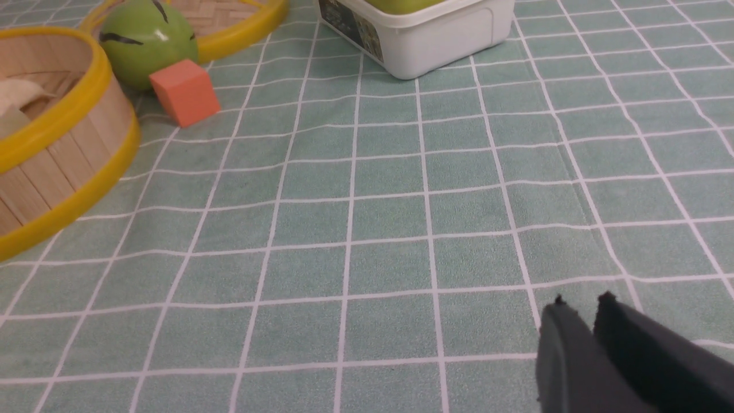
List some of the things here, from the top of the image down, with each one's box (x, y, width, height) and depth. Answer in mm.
- green round fruit: [99, 0, 99, 91]; 421 mm
- white plastic basket: [314, 0, 201, 80]; 406 mm
- round wooden basket: [0, 27, 140, 234]; 347 mm
- orange block: [150, 60, 71, 67]; 411 mm

